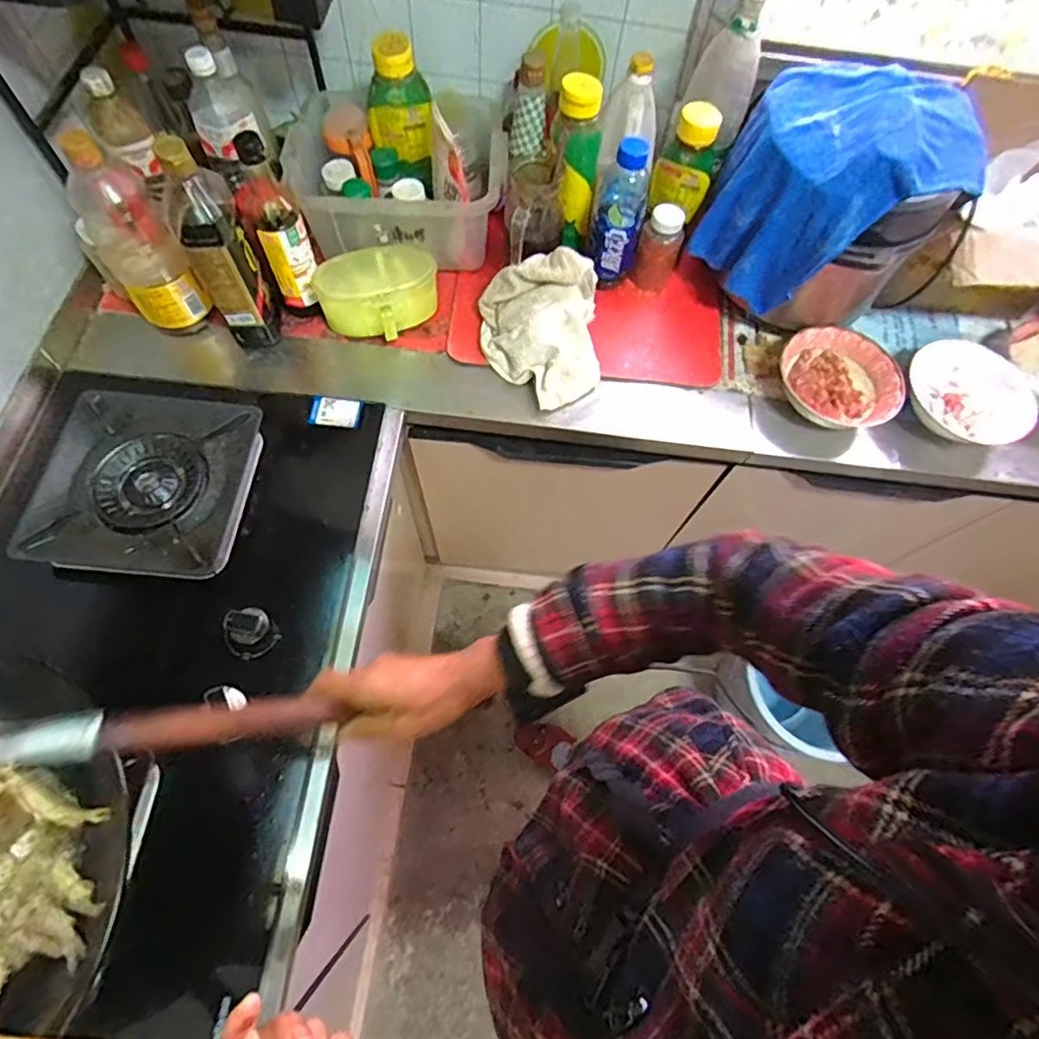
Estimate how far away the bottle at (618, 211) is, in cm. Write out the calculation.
Edges: (634, 136), (604, 287)
Physical size ~ 21.7 cm
Size in the image = sqrt((634 - 604)**2 + (287 - 136)**2) = 154 px
Focal length ~ 570 px
Depth = focal length * physical size / size in the image = 570 * 21.7 / 154 = 80.3 cm
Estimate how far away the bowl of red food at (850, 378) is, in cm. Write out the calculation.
Edges: (780, 379), (905, 379)
Physical size ~ 18.1 cm
Size in the image = 905 - 780 = 125 px
Depth = focal length * physical size / size in the image = 570 * 18.1 / 125 = 82.5 cm
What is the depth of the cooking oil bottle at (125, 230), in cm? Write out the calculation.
Edges: (64, 128), (183, 333)
Physical size ~ 30.1 cm
Size in the image = sqrt((183 - 64)**2 + (333 - 128)**2) = 237 px
Depth = focal length * physical size / size in the image = 570 * 30.1 / 237 = 72.4 cm
